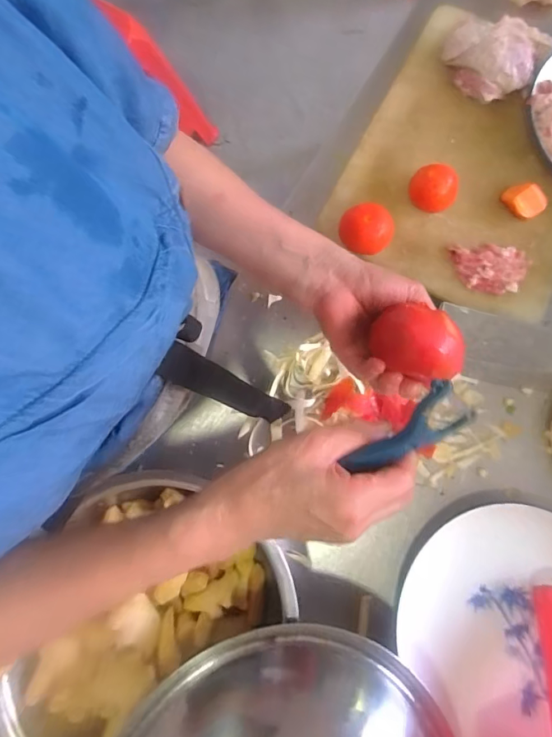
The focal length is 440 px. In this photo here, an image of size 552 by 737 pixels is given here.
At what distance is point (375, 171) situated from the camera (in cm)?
52.3

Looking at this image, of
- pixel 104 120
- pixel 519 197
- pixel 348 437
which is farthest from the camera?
pixel 519 197

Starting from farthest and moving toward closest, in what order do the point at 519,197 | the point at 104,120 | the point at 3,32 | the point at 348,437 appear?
the point at 519,197
the point at 348,437
the point at 104,120
the point at 3,32

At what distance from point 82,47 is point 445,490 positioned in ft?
1.751

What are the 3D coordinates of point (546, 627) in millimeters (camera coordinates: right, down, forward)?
(275, 250, 467)

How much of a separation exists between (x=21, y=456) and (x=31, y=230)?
0.345 ft

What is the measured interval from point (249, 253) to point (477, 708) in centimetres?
50.7

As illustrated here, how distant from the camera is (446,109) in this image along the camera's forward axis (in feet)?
1.681

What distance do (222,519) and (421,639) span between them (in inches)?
13.24

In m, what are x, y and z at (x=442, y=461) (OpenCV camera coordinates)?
(0.200, 0.101, 0.526)

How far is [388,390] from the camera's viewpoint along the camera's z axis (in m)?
0.368

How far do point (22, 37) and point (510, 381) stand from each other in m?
0.543

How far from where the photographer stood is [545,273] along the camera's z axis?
19.52 inches

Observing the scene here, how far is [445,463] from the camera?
527 millimetres

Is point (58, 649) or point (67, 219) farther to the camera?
point (58, 649)

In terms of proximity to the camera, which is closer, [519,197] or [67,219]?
[67,219]

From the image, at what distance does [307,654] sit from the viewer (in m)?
0.502

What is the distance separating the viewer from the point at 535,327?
48.3cm

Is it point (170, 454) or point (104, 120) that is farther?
point (170, 454)

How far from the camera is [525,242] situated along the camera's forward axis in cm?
49.8

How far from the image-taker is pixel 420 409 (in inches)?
11.16

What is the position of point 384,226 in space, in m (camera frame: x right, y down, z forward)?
(0.129, -0.169, 0.479)

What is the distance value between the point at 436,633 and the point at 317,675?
131 mm
